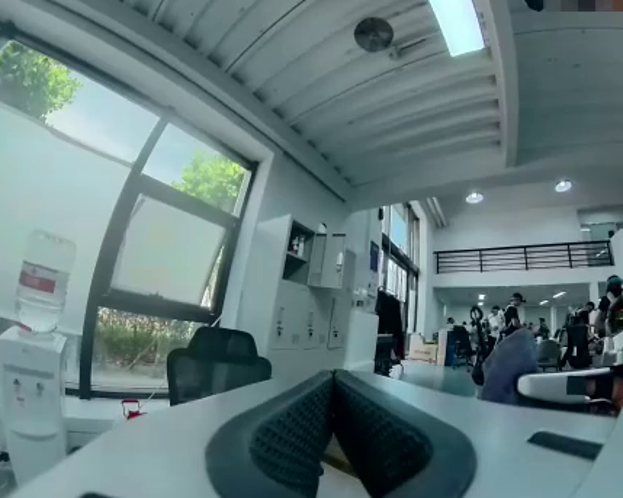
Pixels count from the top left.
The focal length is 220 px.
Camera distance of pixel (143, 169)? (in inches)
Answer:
59.3 inches.
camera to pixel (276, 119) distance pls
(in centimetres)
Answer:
206.7 centimetres.
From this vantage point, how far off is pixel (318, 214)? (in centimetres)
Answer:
265.4 centimetres.
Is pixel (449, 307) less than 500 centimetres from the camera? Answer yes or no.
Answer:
No.
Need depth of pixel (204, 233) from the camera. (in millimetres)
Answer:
1989 millimetres.
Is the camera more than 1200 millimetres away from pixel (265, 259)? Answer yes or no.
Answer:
Yes.
